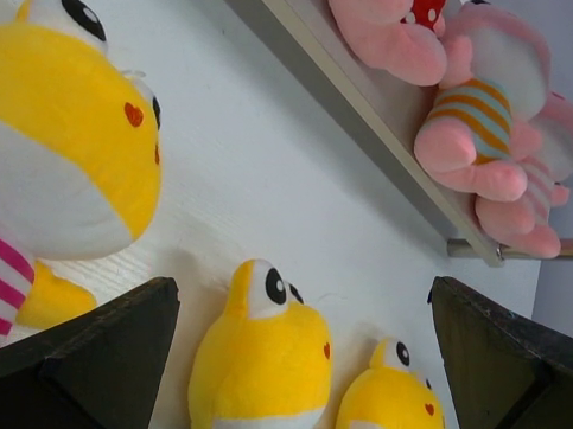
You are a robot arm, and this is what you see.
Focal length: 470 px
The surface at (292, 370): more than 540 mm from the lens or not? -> no
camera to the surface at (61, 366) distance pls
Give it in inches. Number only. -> 3.4
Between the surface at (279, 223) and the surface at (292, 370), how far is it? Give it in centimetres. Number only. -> 13.5
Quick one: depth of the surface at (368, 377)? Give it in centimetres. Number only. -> 39.5
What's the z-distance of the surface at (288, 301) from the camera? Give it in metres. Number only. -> 0.295
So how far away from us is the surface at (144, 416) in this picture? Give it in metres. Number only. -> 0.125
